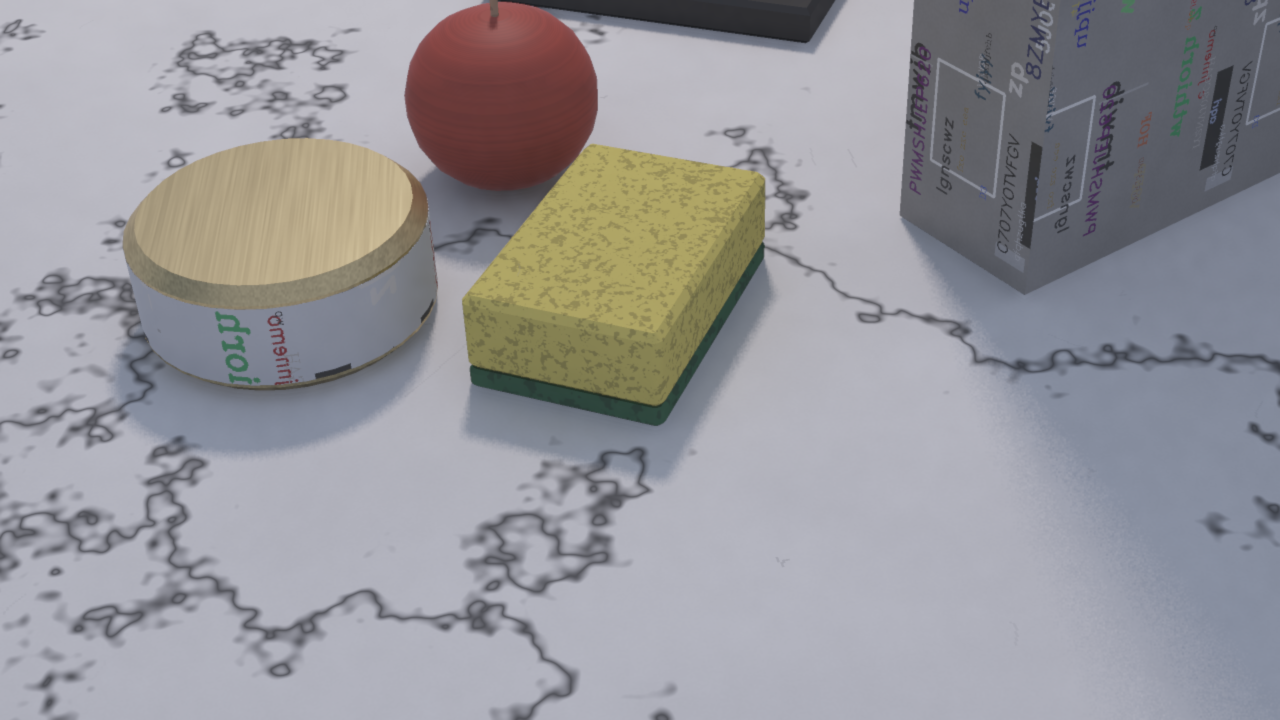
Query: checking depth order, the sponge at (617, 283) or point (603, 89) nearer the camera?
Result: sponge at (617, 283)
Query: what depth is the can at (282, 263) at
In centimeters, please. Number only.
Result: 46.8
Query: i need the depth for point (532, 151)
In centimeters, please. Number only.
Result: 53.3
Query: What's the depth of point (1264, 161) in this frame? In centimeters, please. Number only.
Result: 54.5
